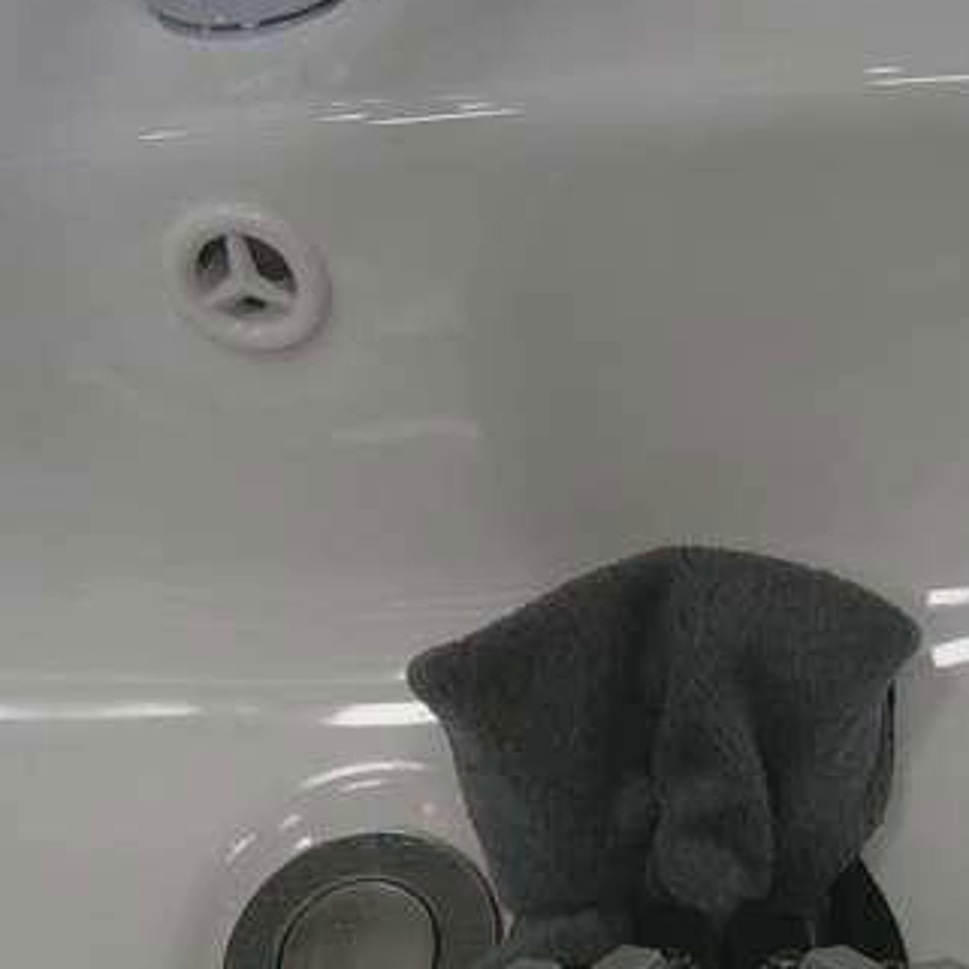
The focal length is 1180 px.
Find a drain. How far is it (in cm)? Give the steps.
Location: (252, 279)
Edge pixels: (170, 277), (327, 277)
Size in pixels = 327 − 170 = 157 px
True size ≈ 3.0 cm
Depth = focal length × true size ÷ size in pixels = 1180 × 3.0 ÷ 157 = 22.5 cm
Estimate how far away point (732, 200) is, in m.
0.20
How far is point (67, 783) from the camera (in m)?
0.27
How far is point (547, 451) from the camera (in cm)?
23.3
